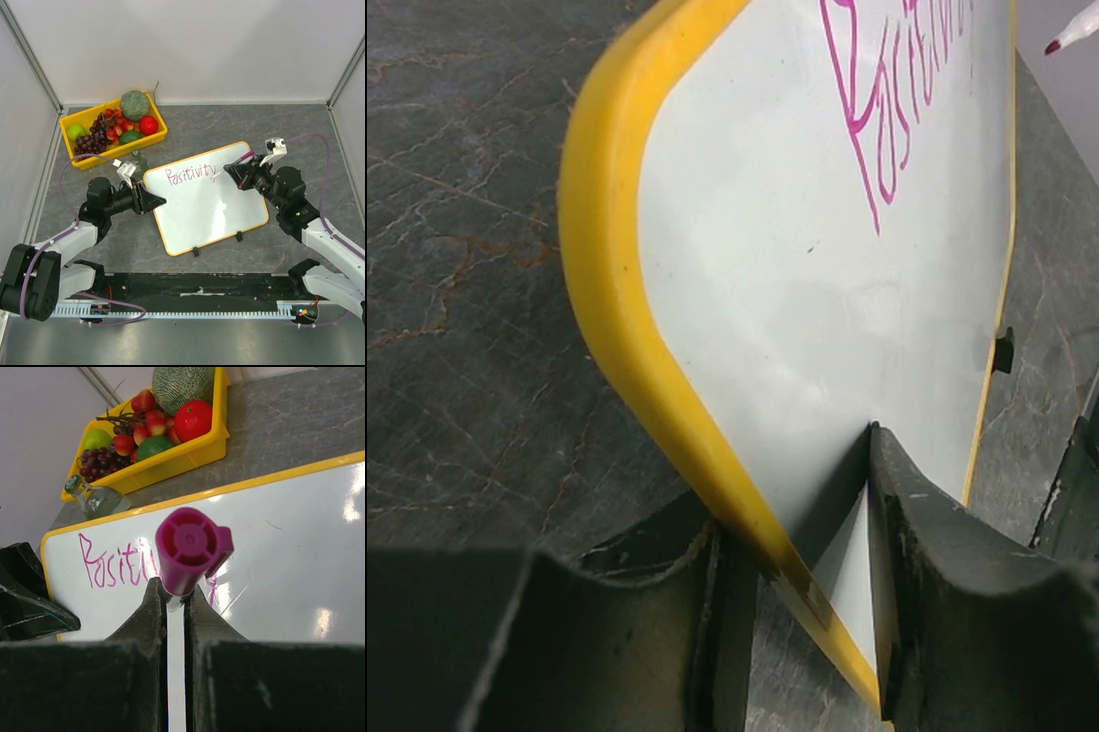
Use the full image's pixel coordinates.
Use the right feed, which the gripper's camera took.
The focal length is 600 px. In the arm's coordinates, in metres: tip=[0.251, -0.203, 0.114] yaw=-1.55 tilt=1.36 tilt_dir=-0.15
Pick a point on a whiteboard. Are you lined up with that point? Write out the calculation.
Whiteboard: at (828, 307)
Going straight down, the gripper lands at: (812, 445)
Offset right in the picture ≈ -0.024 m (measured parallel to the ground, though from here the point appears right of the landing spot)
Offset up in the picture ≈ 0.013 m
Picture right, in the arm's axes = (cos(yaw), sin(yaw)) = (cos(-1.55), sin(-1.55)) = (0.021, -1.000)
Picture up, in the arm's axes = (-sin(yaw), cos(yaw)) = (1.000, 0.021)
Move = offset right × picture right + offset up × picture up = -0.024 × (0.021, -1.000) + 0.013 × (1.000, 0.021) = (0.012, 0.024) m
New position = tip + move = (0.251, -0.203) + (0.012, 0.024) = (0.263, -0.179) m
Length of the move = √(0.012² + 0.024²) = 0.027 m
Lined up (within 0.02 m)? 0.027 ≥ 0.02, so no
